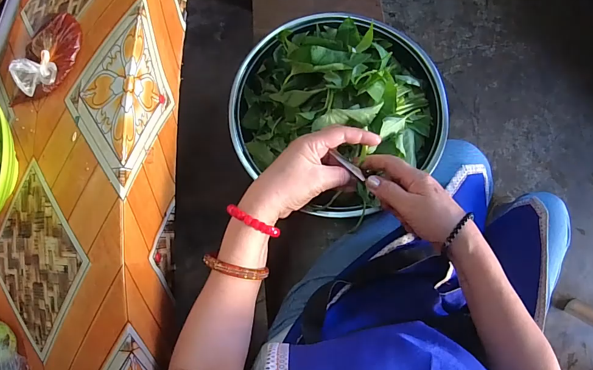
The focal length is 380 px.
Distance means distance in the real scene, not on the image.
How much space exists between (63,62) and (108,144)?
0.133 metres

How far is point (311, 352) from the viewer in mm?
226

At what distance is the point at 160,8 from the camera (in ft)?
1.317

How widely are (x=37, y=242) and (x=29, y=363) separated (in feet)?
0.508

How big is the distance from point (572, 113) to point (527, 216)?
0.784m

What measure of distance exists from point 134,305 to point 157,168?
0.504ft

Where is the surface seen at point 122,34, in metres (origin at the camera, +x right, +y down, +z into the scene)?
(-0.189, -0.175, 0.360)

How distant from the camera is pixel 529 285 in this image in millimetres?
430

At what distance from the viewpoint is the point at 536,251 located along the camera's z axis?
0.432 meters

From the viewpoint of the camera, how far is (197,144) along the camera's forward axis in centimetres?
112.5

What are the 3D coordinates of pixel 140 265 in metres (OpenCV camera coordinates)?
(-0.163, 0.080, 0.360)

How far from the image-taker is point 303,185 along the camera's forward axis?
0.381m

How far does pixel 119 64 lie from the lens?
1.166ft

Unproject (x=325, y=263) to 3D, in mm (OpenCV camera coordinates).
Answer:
(38, 103, 484)

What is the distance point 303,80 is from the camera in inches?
19.46

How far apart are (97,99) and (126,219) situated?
0.136 metres

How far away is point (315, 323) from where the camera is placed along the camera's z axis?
0.368 m
